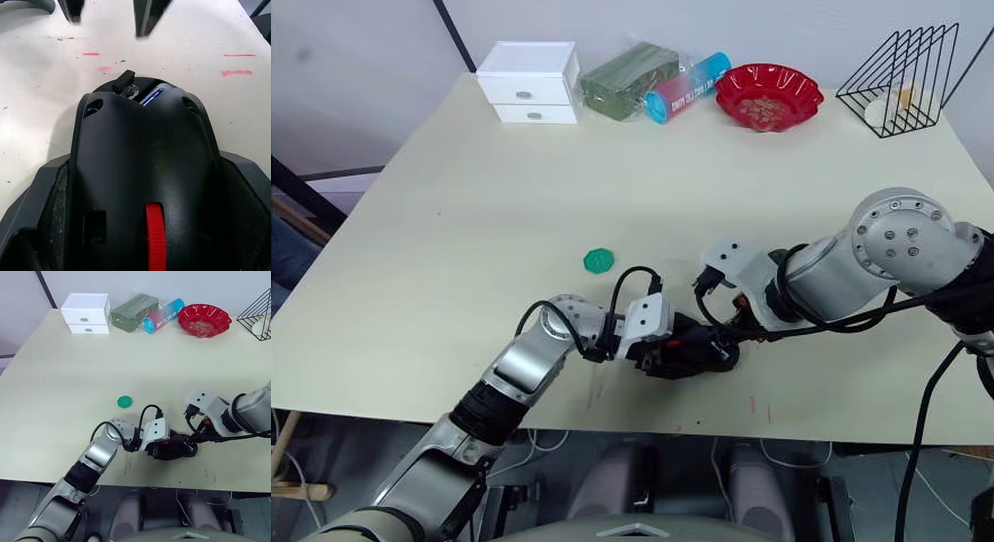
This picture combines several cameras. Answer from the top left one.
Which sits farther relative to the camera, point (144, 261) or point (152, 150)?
point (152, 150)

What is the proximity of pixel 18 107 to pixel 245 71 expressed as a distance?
159 mm

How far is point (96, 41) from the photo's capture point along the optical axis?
7.03 inches

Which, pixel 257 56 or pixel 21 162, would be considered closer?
pixel 21 162

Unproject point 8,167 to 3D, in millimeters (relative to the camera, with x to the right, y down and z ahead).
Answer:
(-63, 16, 106)

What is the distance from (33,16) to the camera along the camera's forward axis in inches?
7.85

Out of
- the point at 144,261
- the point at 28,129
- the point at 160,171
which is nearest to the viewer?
the point at 144,261

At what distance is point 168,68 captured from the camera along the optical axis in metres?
0.164

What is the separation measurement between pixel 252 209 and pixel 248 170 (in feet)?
0.042

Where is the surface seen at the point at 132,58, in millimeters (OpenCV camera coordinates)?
(-2, -59, 168)

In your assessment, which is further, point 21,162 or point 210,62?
point 210,62

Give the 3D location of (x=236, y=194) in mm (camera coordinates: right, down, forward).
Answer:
(32, 19, 72)

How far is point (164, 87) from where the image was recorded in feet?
0.366

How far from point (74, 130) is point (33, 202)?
1.49 inches

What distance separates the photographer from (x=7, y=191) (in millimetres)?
99

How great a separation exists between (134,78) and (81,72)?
0.164 ft

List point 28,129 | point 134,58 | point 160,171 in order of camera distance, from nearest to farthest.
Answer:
point 160,171 < point 28,129 < point 134,58

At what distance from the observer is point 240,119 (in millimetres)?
139

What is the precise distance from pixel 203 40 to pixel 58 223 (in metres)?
0.183

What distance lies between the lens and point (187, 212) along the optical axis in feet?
0.262

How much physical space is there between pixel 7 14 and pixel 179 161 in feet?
0.702

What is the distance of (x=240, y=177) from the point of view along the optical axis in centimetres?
7.1

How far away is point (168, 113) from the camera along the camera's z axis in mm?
102
